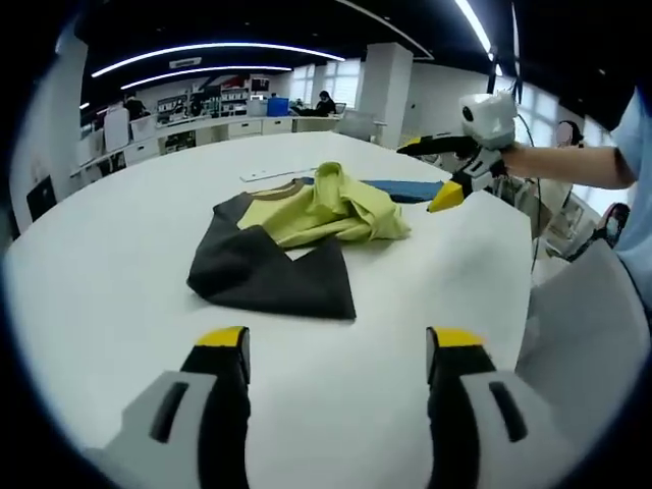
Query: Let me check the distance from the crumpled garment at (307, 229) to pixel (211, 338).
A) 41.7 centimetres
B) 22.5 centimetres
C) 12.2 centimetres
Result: B) 22.5 centimetres
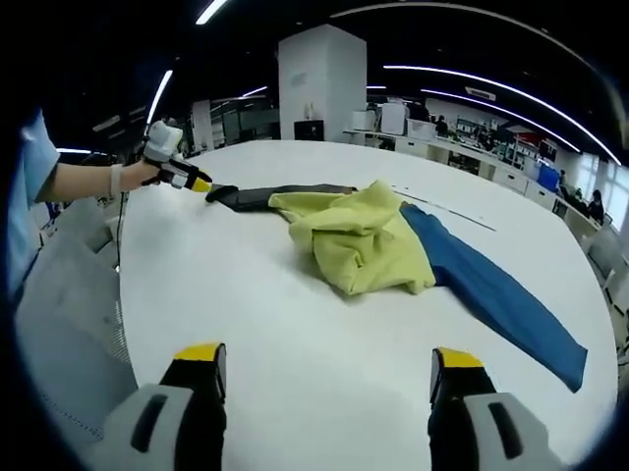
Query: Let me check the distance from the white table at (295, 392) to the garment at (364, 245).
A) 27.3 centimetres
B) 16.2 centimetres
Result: B) 16.2 centimetres
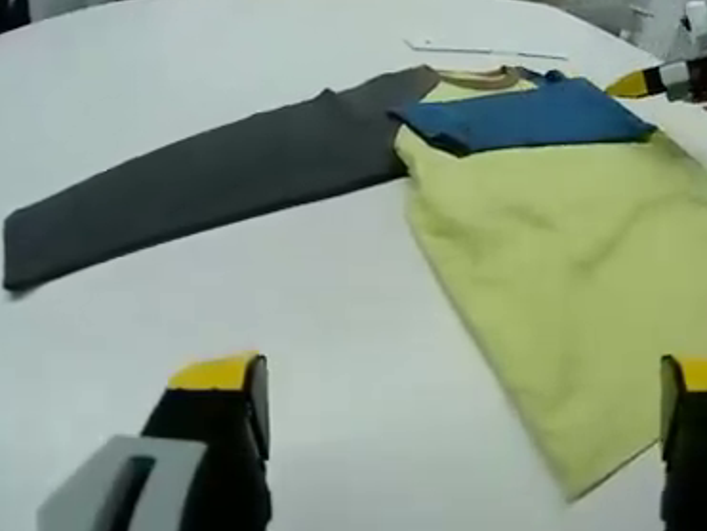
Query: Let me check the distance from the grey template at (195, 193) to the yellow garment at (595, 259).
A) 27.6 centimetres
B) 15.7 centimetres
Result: A) 27.6 centimetres
